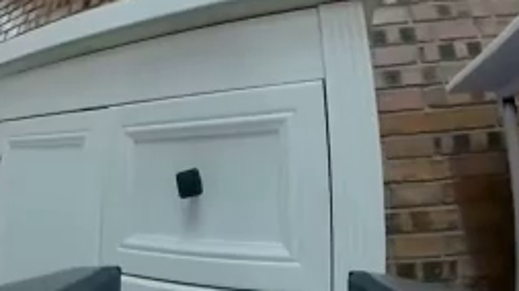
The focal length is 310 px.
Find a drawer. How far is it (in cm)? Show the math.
Position in the image: (216, 193)
Edges: (216, 95), (216, 285)
Size in the image = 285 - 95 = 190 px
True size: about 21.0 cm
Distance = focal length * true size / size in the image = 310 * 21.0 / 190 = 34.3 cm
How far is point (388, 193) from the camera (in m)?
0.673
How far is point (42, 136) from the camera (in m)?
0.462
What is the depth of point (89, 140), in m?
0.419
